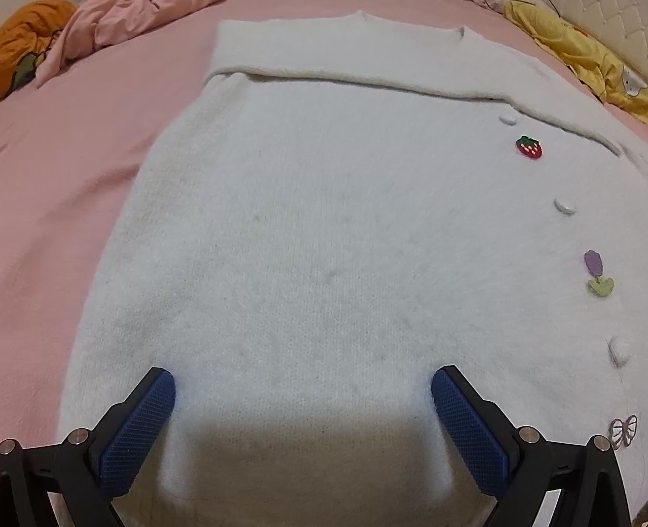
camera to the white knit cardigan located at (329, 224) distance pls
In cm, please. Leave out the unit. 12.5
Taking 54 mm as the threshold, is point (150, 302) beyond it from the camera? yes
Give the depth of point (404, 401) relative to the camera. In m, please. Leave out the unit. 0.089
